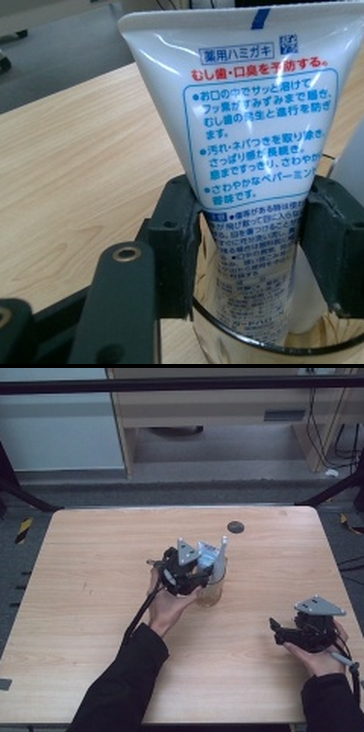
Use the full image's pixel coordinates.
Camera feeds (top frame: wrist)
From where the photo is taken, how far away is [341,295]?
7.4cm

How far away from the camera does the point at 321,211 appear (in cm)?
8.3

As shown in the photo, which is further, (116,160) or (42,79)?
(42,79)

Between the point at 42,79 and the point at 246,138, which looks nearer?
the point at 246,138

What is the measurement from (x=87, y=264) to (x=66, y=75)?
4.674 feet

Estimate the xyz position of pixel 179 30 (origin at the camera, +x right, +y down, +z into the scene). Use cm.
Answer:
(0.0, -3.4, 7.5)

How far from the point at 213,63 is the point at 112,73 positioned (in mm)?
323

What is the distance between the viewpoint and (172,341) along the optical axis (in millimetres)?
179

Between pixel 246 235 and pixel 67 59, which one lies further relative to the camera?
pixel 67 59

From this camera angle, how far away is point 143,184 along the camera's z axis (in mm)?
259

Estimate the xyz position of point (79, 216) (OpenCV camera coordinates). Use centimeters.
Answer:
(-7.3, 2.5, 24.5)

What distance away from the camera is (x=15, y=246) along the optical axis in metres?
0.234

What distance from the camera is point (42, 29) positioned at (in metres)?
1.808

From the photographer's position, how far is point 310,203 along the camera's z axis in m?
0.089

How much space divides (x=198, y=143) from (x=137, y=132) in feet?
0.736

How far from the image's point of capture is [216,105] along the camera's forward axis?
0.263 ft

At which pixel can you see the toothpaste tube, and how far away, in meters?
[259,129], 0.082 meters
